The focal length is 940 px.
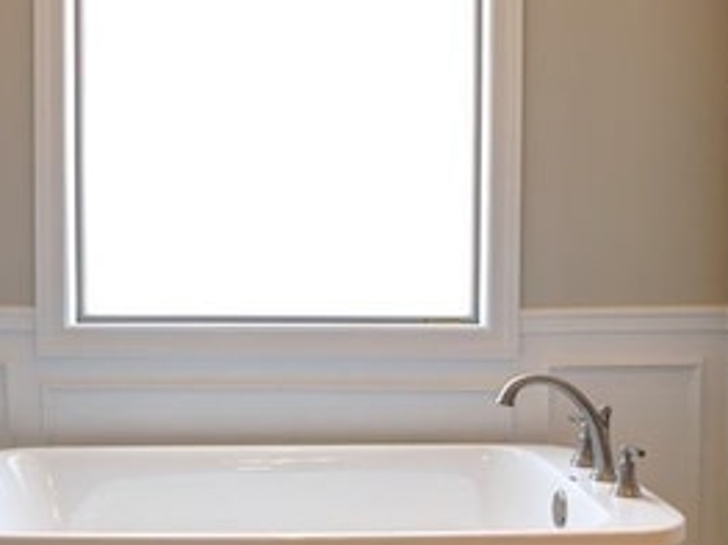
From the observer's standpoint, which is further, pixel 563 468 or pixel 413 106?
pixel 413 106

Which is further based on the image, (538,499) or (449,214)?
(449,214)

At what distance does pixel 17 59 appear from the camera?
2529 millimetres

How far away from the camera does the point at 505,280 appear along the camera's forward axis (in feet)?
8.63

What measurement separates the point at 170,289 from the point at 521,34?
1.21 m

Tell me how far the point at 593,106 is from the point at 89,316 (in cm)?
152

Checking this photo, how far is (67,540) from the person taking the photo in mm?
1610

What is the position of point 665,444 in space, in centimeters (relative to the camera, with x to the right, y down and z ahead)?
(83, 48, 269)

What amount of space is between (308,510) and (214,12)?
1.43m

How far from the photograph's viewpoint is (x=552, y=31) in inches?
104

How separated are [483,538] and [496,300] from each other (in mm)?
1048

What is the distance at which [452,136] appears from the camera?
2752 mm

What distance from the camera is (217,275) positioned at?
2728mm

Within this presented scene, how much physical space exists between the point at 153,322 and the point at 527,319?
41.1 inches

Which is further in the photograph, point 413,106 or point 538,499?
point 413,106

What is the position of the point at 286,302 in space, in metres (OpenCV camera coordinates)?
(-0.23, 0.09, 2.73)

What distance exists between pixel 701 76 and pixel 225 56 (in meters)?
1.32

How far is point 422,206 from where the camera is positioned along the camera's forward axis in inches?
109

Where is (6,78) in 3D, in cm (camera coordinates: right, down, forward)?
(-98, -53, 253)

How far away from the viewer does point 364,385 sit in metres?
2.61

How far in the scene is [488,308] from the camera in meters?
2.64
